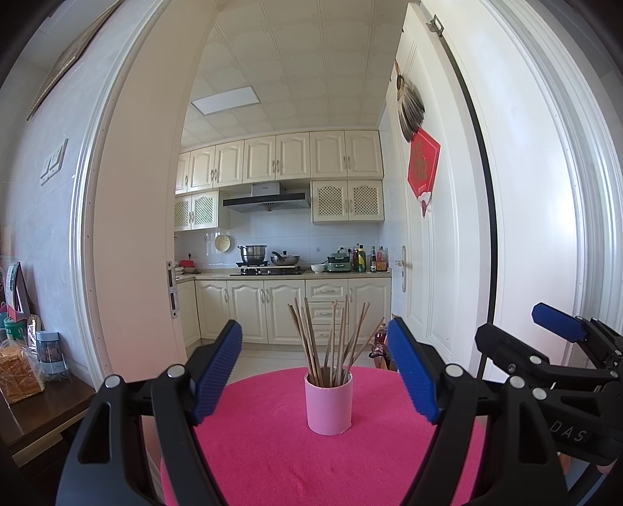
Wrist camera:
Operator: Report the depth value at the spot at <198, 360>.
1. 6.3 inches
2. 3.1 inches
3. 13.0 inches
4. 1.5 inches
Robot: 2
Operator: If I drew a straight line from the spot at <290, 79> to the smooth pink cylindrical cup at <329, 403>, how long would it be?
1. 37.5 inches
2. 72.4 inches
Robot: 2
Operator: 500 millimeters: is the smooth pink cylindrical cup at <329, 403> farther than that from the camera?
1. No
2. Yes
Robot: 1
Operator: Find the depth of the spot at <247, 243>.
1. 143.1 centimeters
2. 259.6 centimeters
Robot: 2
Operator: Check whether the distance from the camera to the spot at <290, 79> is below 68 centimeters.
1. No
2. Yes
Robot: 1
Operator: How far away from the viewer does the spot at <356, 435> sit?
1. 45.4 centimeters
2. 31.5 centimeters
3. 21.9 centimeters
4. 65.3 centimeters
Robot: 2
